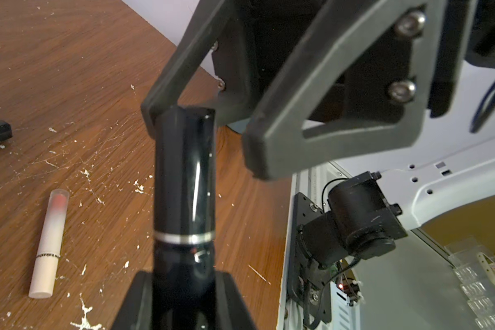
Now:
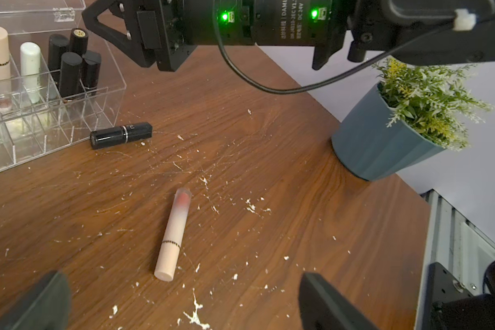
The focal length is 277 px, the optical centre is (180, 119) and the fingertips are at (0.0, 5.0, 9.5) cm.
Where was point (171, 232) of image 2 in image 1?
[46, 243]
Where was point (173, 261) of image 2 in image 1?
[50, 275]
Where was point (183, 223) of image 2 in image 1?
[61, 228]
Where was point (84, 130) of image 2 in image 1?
out of view
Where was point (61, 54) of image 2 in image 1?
out of view
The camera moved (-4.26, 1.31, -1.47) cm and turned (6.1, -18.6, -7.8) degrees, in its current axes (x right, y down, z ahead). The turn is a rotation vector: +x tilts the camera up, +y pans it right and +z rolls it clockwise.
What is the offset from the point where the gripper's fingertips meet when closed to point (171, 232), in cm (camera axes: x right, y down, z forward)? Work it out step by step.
Same point in image 1: (46, 243)
Lens distortion: small
With the camera's turn undone = (46, 243) rotated by (-6.1, 18.6, 7.8) degrees = (125, 252)
Parallax in x = 125 - 171 = -46 px
Pixels from centre = 125 - 180 = -55 px
Depth = (focal length * move right - pixels from centre * move ahead) / parallax = (277 * (-4.26) - (-55) * (-1.47)) / (-46) = (-1180.02 - 80.85) / (-46) = -1260.87 / (-46) = 27.4 cm
Right of the camera ~ -0.8 cm
Down from the camera ~ 10.4 cm
Offset = (right, down, depth) - fingertips = (-0.8, 10.4, 27.4) - (0.0, 5.0, 9.5) = (-0.8, 5.4, 17.9) cm
Between the fingers? no
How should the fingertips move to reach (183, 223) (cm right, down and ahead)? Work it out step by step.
Same point in image 1: (61, 228)
Lens distortion: small
With the camera's turn undone = (61, 228) rotated by (-6.1, 18.6, 7.8) degrees = (140, 241)
Parallax in x = 140 - 183 = -43 px
Pixels from centre = 140 - 180 = -40 px
Depth = (focal length * move right - pixels from centre * move ahead) / parallax = (277 * (-4.26) - (-40) * (-1.47)) / (-43) = (-1180.02 - 58.8) / (-43) = -1238.82 / (-43) = 28.8 cm
Right of the camera ~ 0.4 cm
Down from the camera ~ 10.0 cm
Offset = (right, down, depth) - fingertips = (0.4, 10.0, 28.8) - (0.0, 5.0, 9.5) = (0.4, 5.0, 19.3) cm
Between the fingers? no
